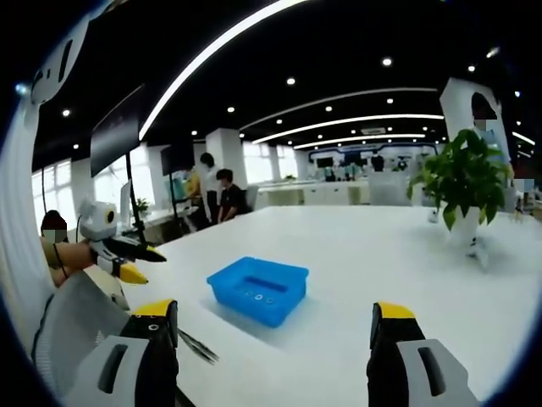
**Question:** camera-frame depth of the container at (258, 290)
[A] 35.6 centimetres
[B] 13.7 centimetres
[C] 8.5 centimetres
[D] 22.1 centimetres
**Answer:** A

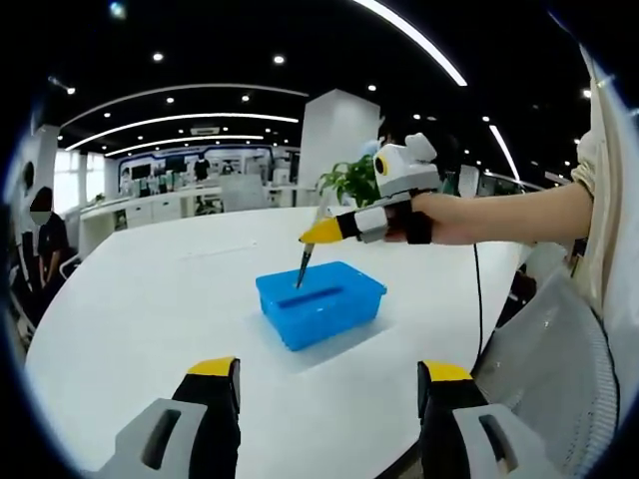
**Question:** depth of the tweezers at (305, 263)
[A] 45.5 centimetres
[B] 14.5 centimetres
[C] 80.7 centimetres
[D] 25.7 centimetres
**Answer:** D

